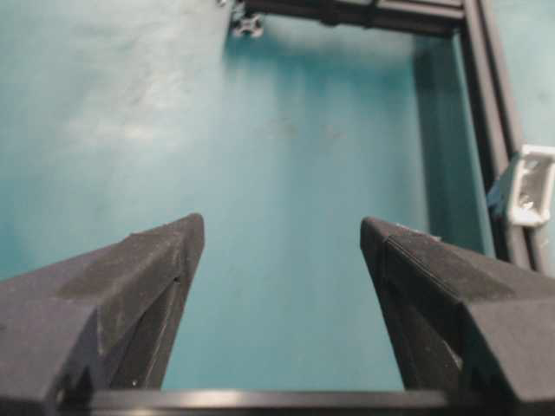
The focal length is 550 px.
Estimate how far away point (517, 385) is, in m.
0.09
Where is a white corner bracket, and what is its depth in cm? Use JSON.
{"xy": [519, 197], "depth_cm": 27.6}
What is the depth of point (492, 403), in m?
0.08
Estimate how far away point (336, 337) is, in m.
0.27
